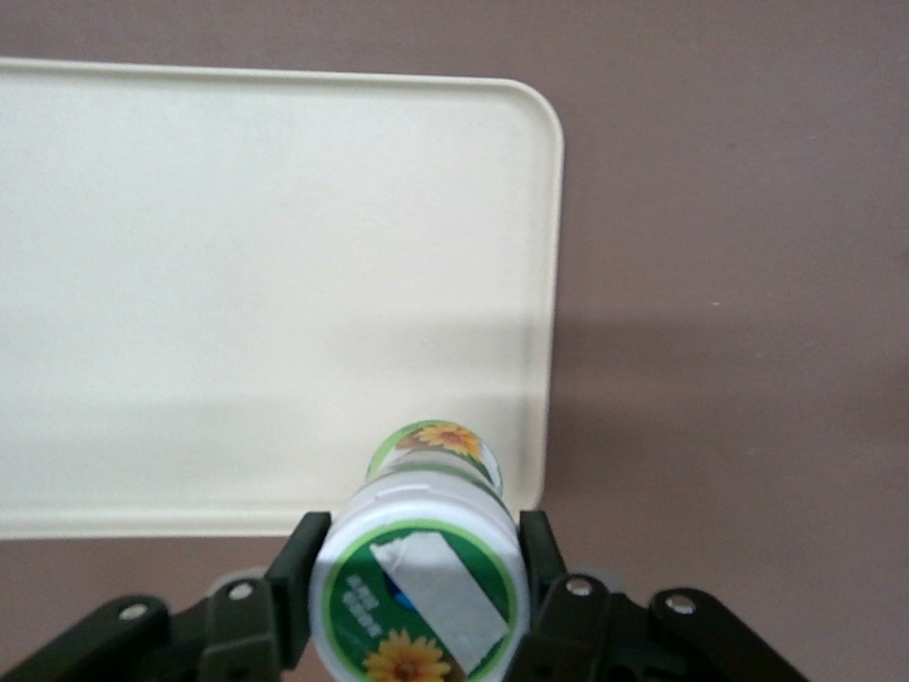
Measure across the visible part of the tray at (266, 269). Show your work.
True span ≈ 27.3 cm
Opposite edges: (281, 73), (281, 533)
Span in pixels = 533 - 73 = 460 px
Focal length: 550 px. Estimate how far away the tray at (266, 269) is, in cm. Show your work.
Distance from the camera = focal length * true span / span in pixels = 550 * 27.3 / 460 = 32.6 cm
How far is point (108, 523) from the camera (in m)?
0.341
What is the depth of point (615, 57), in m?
0.300
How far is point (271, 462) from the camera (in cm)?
33.9
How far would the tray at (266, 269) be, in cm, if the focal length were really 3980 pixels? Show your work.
Distance from the camera = focal length * true span / span in pixels = 3980 * 27.3 / 460 = 236.2 cm
